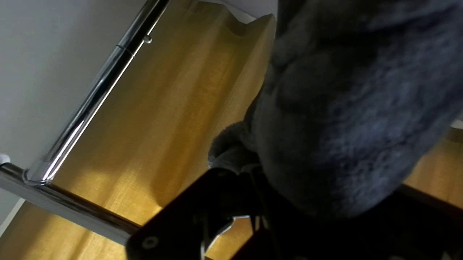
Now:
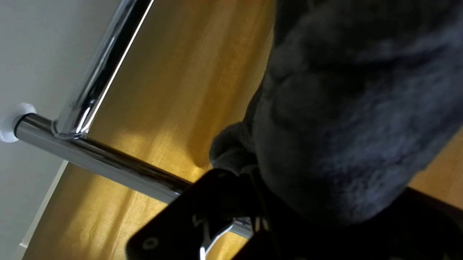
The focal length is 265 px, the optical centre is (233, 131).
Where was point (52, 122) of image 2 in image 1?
[23, 170]
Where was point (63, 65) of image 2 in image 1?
[34, 102]
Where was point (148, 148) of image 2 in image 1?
[111, 186]
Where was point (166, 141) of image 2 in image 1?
[130, 180]
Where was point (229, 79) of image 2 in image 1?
[196, 123]
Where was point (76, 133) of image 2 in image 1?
[43, 180]
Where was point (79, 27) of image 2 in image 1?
[56, 69]
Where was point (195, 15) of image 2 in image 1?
[168, 65]
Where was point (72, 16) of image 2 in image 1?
[50, 58]
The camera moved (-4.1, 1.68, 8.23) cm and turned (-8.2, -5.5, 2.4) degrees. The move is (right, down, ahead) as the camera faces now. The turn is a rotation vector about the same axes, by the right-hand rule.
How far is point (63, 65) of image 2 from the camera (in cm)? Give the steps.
Same point in image 1: (34, 102)
Lens distortion: small
With the camera's turn undone = (34, 102) rotated by (8.2, 5.5, -2.4) degrees = (66, 74)
Parallax in y = 74 − 65 = 9 px, too small to triangulate
Estimated depth ≈ 104.8 cm
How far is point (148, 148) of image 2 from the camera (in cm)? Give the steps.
Same point in image 1: (111, 186)
Lens distortion: small
With the camera's turn undone = (111, 186) rotated by (8.2, 5.5, -2.4) degrees = (144, 150)
Parallax in x = 144 − 148 = -4 px, too small to triangulate
Estimated depth ≈ 105.9 cm
